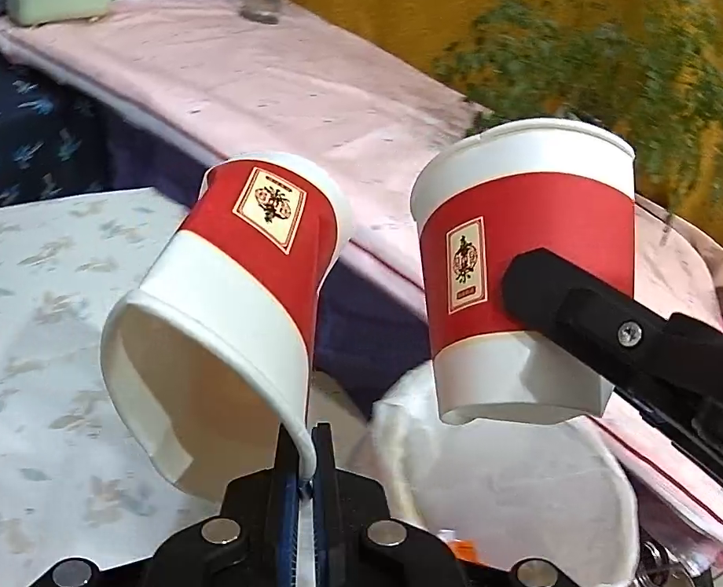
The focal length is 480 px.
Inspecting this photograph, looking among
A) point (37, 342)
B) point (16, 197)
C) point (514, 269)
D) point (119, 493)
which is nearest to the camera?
point (514, 269)

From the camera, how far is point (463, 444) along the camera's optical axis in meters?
0.47

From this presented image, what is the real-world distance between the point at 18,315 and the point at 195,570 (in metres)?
0.32

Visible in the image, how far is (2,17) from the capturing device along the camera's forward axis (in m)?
0.61

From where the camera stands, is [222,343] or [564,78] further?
[564,78]

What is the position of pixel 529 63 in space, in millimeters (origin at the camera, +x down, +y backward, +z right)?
(-313, -581, 236)

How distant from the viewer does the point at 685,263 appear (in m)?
0.80

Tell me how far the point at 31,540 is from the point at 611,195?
1.016 feet

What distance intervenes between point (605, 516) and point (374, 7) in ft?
3.55

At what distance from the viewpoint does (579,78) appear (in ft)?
2.17

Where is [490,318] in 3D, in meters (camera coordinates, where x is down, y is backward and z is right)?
(0.006, -0.125, 0.034)

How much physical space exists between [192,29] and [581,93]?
0.70 m

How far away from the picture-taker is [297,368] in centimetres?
10.4

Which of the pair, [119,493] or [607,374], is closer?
[607,374]

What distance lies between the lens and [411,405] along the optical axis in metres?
0.34

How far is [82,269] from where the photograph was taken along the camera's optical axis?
1.125 ft

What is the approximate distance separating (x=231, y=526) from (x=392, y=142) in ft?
2.04

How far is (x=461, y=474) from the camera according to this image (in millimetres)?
482

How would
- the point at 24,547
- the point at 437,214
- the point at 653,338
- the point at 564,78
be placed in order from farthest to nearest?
1. the point at 564,78
2. the point at 24,547
3. the point at 437,214
4. the point at 653,338

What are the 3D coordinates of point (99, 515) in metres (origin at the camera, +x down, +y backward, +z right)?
(0.126, -0.224, -0.146)

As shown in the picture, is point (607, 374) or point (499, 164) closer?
point (607, 374)

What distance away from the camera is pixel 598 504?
1.237 feet

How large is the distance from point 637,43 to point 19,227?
2.549 ft
